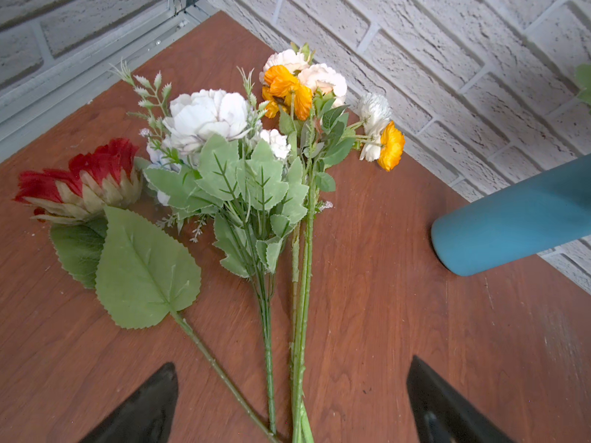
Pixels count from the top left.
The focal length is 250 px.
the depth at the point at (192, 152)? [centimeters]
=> The point at (192, 152) sits about 19.0 centimeters away.
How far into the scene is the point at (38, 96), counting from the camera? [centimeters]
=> Maybe 28.8 centimeters.
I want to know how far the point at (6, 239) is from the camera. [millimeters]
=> That's 190 millimeters.
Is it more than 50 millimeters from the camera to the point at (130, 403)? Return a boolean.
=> true
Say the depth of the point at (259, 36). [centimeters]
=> Looks like 46.0 centimeters.
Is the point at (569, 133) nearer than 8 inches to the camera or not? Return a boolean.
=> false
